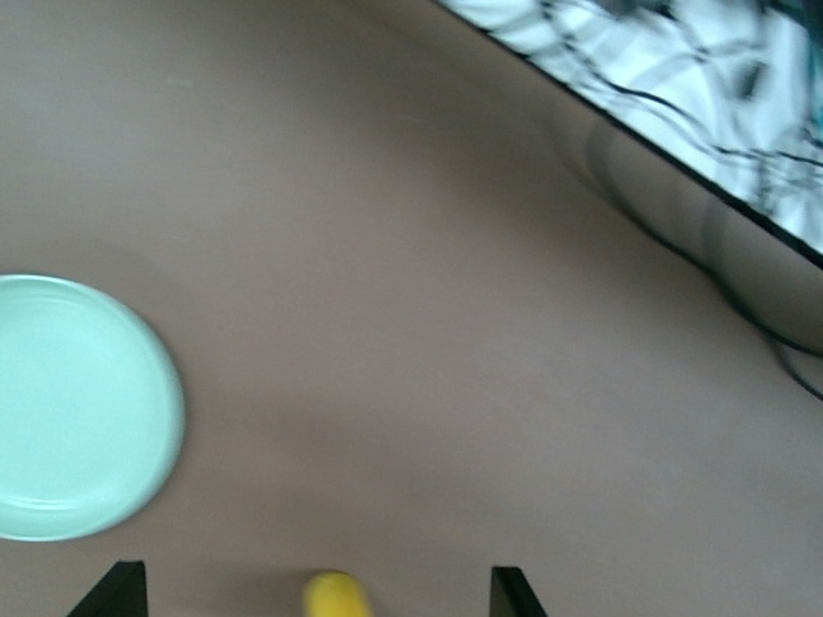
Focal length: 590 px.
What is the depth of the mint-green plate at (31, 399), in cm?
44.2
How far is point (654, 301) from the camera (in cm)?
52.3
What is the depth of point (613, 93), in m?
0.480
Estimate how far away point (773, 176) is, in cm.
51.0
